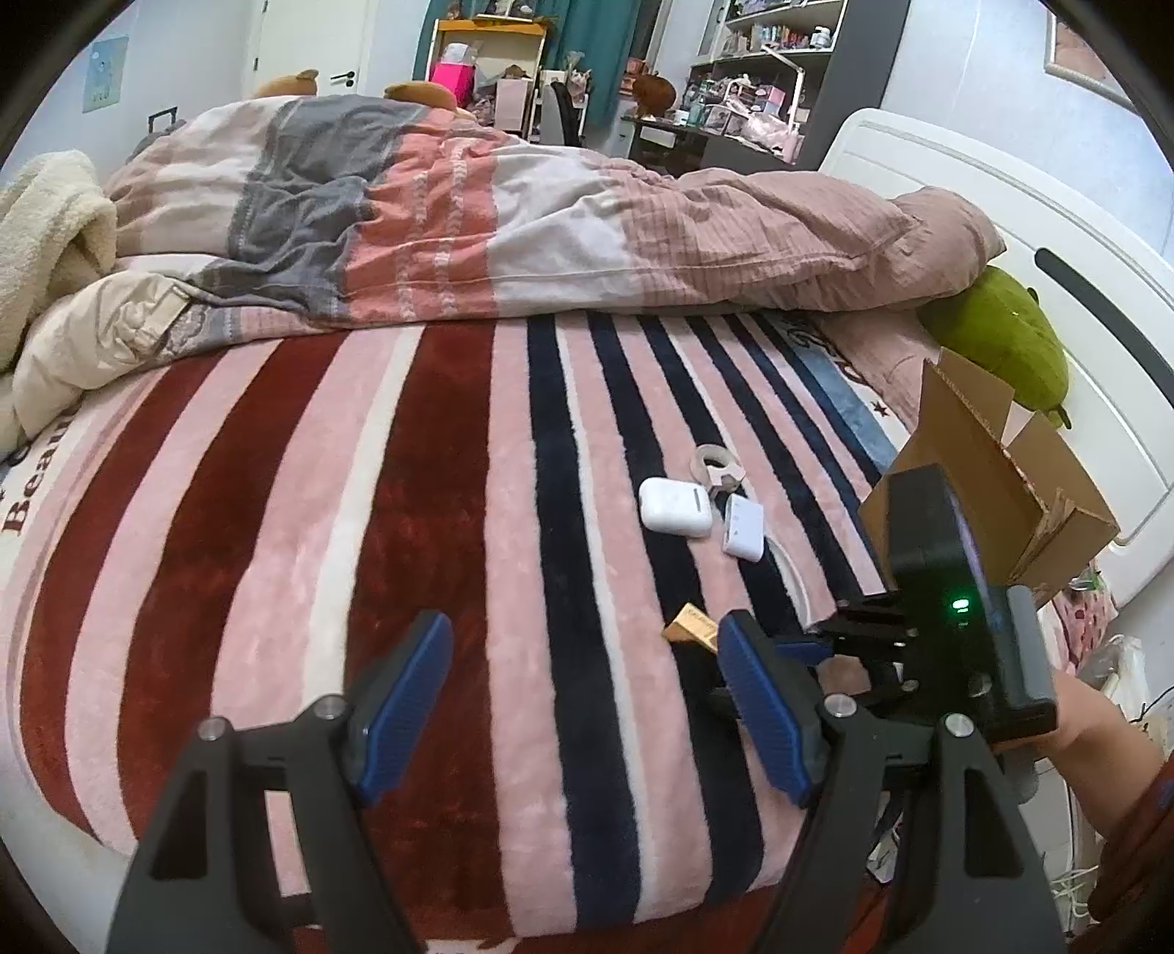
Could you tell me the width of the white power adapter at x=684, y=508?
2.0 in

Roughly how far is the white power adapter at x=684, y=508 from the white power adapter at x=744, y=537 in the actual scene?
1.8 in

